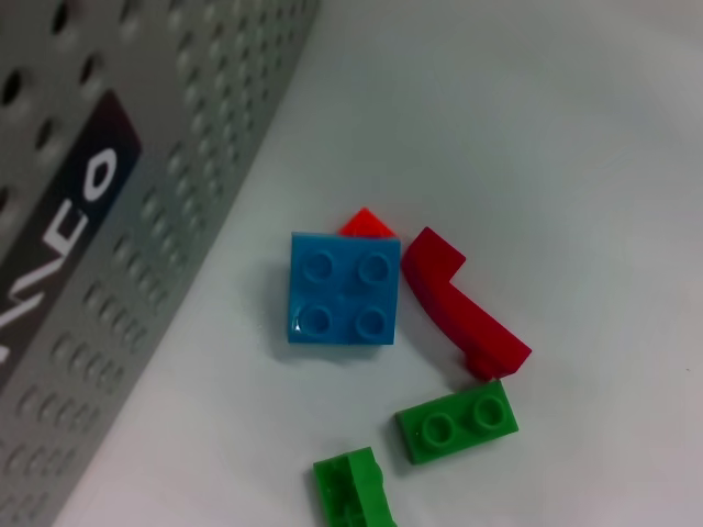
[request] Ignore everything else; how wide is the blue block @ (343,296)? Tell me briefly.
[reply] About 3 centimetres, judging by the image.
